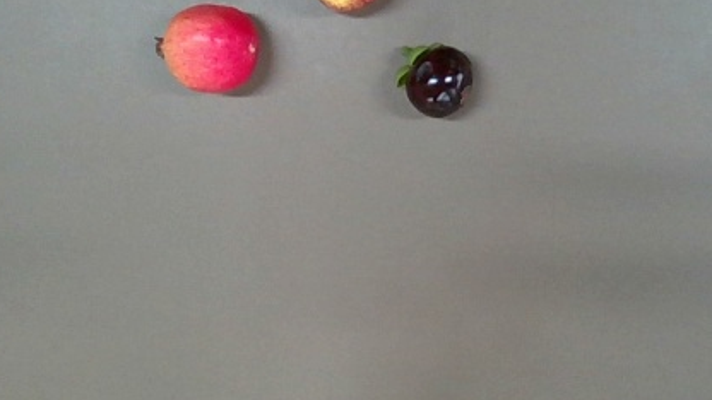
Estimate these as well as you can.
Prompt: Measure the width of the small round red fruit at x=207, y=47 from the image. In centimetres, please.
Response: 8.7 cm.

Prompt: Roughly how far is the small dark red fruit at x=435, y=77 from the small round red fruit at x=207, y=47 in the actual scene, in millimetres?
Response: 189 mm.

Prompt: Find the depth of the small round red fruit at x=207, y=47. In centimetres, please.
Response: 54.2 cm.

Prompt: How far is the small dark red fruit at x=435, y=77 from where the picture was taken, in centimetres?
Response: 55.2 cm.

